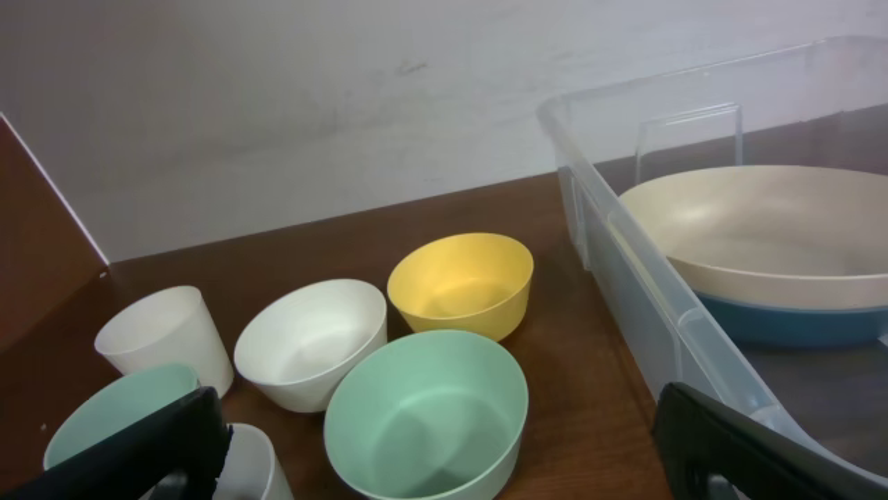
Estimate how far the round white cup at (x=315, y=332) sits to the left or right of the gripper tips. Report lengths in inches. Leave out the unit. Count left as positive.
4.5
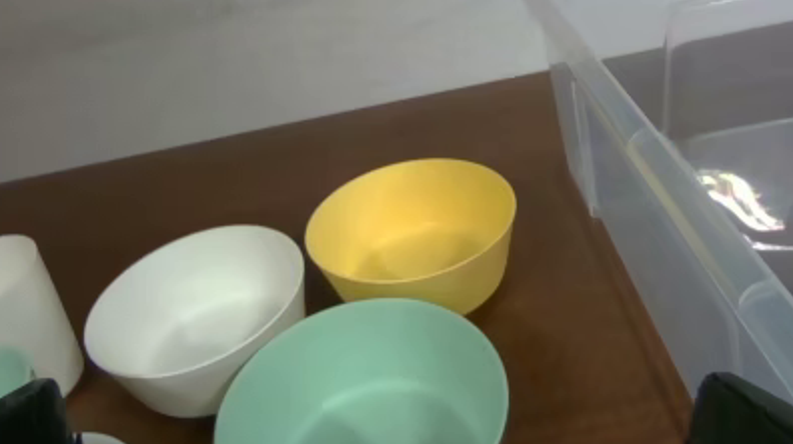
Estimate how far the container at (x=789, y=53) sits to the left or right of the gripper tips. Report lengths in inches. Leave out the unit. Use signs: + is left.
-10.6
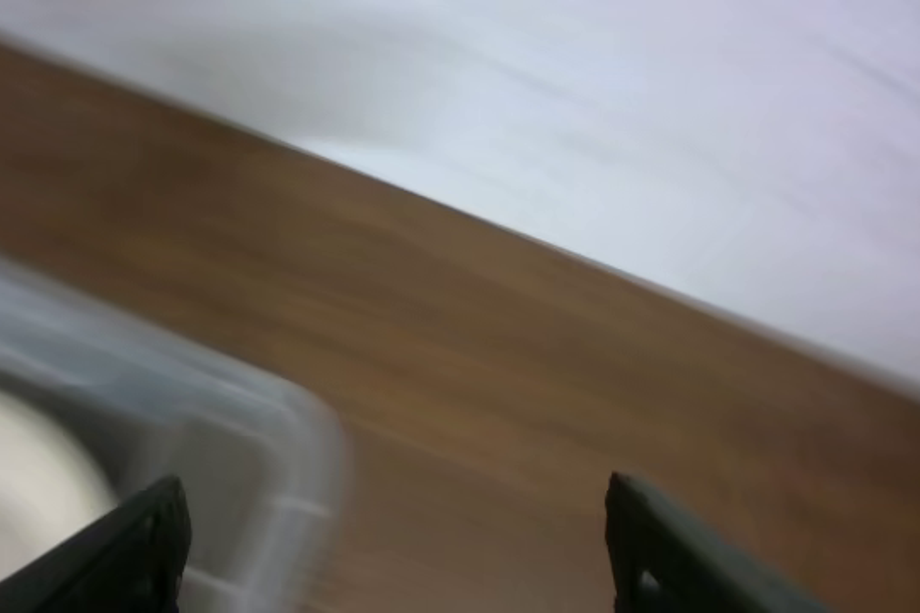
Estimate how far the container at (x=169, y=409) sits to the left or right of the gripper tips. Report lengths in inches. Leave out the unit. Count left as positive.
4.7
